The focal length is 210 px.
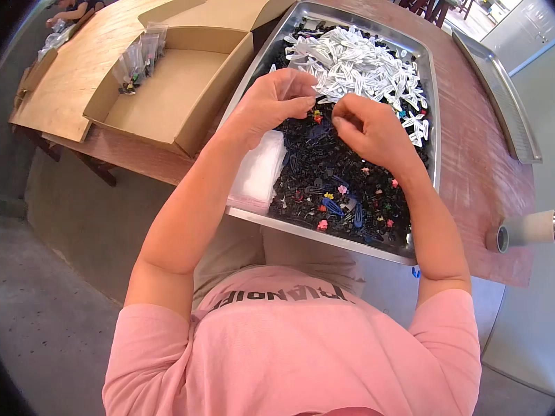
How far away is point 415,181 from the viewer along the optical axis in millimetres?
223

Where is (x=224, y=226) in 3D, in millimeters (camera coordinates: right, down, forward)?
(-129, 44, 513)

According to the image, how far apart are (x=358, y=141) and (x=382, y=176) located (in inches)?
4.68

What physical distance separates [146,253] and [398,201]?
1.309ft

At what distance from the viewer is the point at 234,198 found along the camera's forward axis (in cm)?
32.0

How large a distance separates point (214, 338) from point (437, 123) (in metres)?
0.520

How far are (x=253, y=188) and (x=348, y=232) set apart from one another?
0.169 m

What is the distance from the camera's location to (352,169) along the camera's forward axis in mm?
335

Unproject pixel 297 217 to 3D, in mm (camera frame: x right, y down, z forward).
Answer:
(30, 15, 332)

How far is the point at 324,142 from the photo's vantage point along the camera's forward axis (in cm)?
34.0

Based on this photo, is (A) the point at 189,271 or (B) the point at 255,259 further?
(B) the point at 255,259

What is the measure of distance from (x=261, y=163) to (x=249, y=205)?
7.2 centimetres

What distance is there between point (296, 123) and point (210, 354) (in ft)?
1.158

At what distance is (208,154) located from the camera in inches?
9.23

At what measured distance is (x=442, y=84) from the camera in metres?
0.379

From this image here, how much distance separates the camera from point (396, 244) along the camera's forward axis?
13.02 inches

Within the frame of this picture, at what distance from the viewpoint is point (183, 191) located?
24.0 centimetres

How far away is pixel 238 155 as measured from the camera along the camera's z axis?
0.256 metres

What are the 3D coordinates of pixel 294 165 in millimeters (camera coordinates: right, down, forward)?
(27, -68, 339)

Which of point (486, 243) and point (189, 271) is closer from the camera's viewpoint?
point (189, 271)
